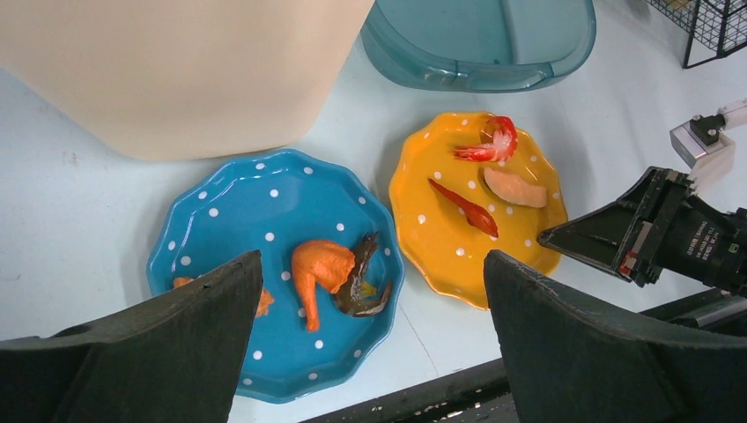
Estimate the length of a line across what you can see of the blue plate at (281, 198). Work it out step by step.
Physical span ~ 19.3 cm
Opposite edges: (207, 178), (362, 360)
Span in pixels = sqrt((362 - 207)**2 + (360 - 178)**2) = 239 px
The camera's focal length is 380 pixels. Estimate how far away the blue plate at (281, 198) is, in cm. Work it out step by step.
Distance = focal length * physical span / span in pixels = 380 * 19.3 / 239 = 30.7 cm
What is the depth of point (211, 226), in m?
0.307
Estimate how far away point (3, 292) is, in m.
0.267
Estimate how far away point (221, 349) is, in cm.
10.9
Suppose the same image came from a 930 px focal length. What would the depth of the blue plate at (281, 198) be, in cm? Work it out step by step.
Distance = focal length * physical span / span in pixels = 930 * 19.3 / 239 = 75.1 cm
